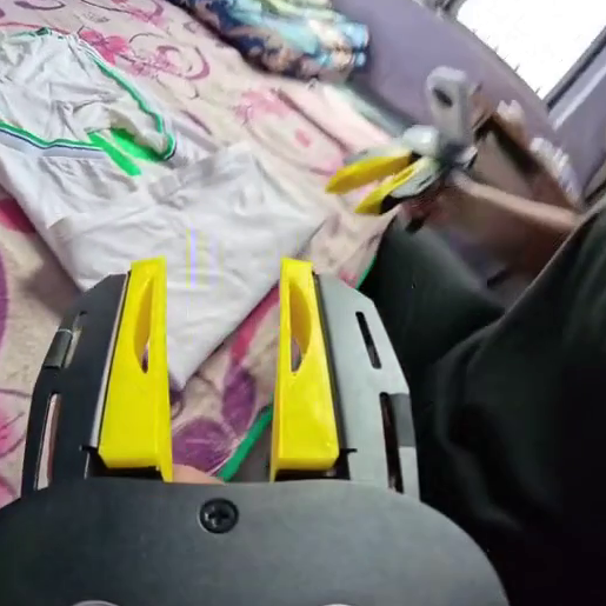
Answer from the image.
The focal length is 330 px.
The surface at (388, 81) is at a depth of 56.2in.
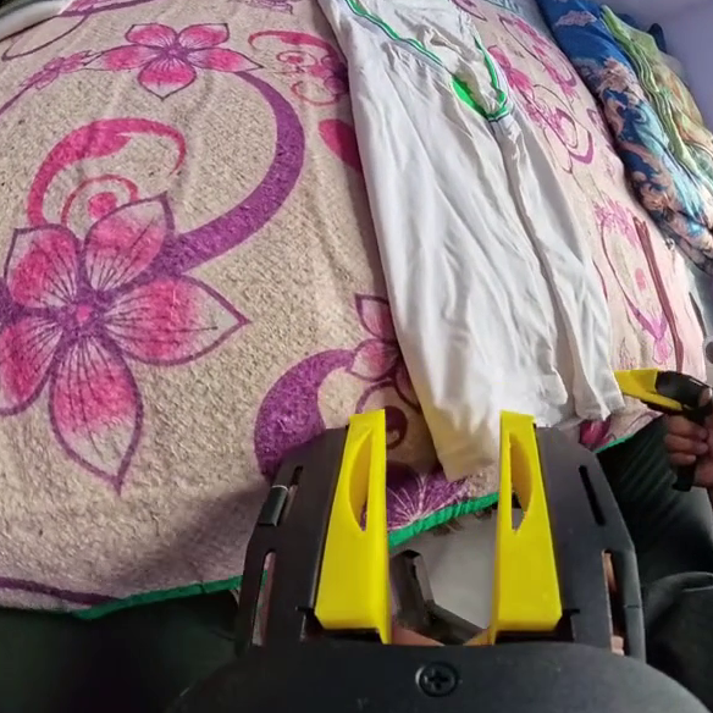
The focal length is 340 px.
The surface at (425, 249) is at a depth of 10.4in.
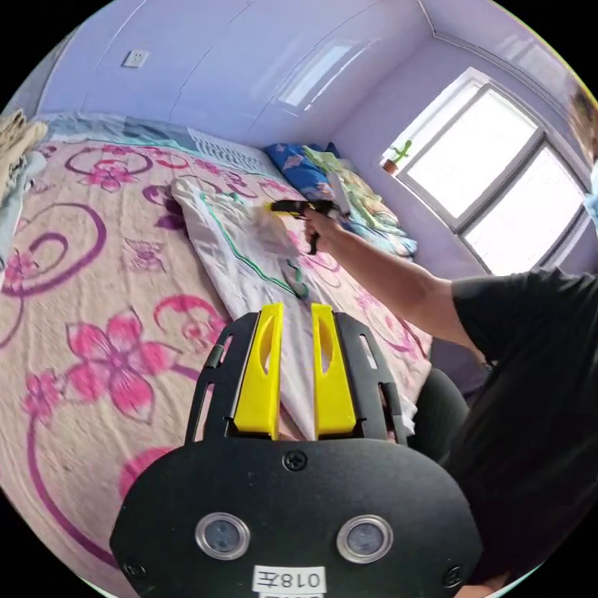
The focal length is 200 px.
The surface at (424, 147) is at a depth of 54.2in.
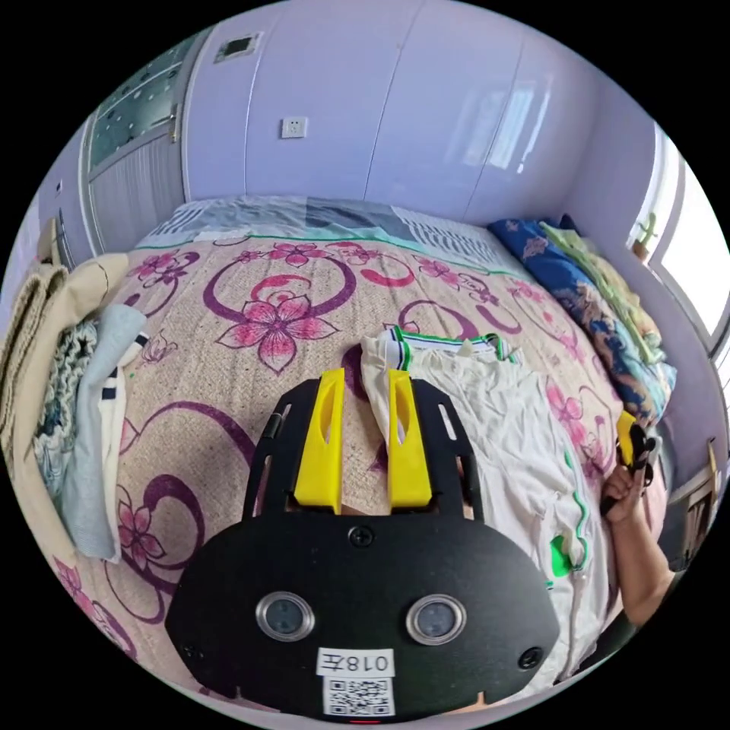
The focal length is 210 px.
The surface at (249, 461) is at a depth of 7.8in.
